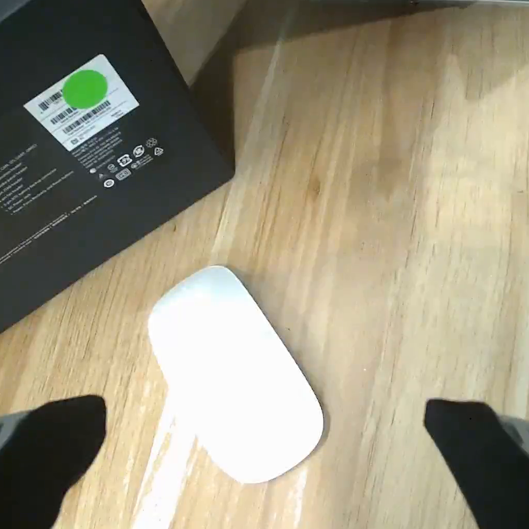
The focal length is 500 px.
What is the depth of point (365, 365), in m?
0.240
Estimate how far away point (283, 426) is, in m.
0.233
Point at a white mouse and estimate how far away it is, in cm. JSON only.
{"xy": [238, 386], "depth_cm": 24.4}
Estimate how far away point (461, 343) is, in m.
0.232
